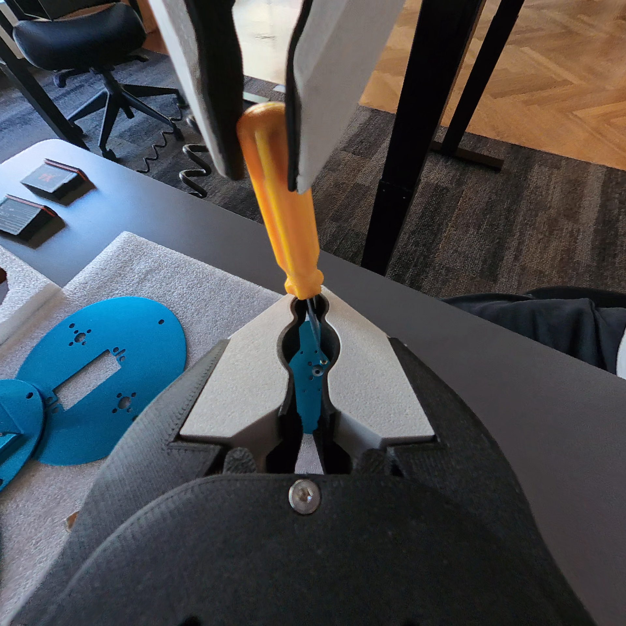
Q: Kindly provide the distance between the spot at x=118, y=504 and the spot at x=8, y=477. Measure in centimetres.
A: About 18.7 cm.
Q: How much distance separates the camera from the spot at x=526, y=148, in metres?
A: About 1.432 m.
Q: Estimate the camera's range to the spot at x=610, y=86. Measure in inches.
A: About 66.6 in.
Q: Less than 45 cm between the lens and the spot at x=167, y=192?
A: Yes.
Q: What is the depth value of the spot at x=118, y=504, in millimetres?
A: About 52 mm.
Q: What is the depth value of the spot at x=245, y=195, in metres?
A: About 1.323 m.
